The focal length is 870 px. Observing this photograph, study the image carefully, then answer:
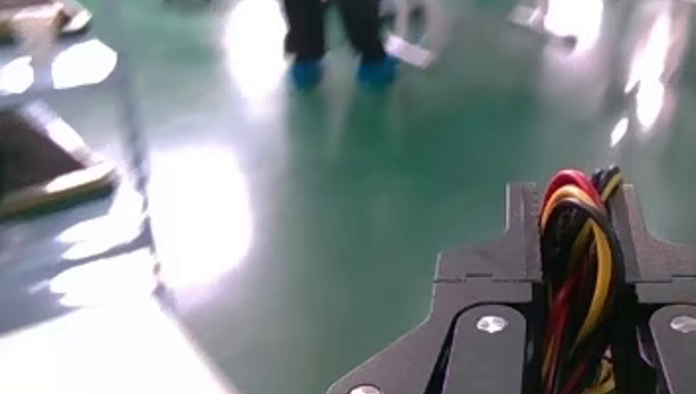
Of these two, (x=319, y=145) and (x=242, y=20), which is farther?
(x=242, y=20)

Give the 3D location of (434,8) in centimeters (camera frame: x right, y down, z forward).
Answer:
(44.3, -94.2, 433.0)

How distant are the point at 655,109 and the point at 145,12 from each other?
264.9 centimetres

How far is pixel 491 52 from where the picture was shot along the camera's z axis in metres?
3.737

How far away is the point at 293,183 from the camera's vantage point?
281.1cm

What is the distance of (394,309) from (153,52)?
2.284 m

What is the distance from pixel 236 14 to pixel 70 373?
3554mm

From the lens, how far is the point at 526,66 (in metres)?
3.554

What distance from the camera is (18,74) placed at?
5.460 feet

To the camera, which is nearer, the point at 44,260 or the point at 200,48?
the point at 44,260

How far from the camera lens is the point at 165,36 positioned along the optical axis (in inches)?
165.40

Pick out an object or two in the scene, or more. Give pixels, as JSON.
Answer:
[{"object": "wires", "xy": [574, 309]}]

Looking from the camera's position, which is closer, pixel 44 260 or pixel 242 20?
pixel 44 260

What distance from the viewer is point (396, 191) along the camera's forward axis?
106.09 inches

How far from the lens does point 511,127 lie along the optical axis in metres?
3.041

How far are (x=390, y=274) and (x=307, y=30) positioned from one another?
1393mm

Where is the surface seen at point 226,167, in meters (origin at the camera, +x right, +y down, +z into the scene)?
(-0.378, -0.097, 2.949)

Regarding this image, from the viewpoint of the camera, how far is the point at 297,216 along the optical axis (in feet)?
8.599
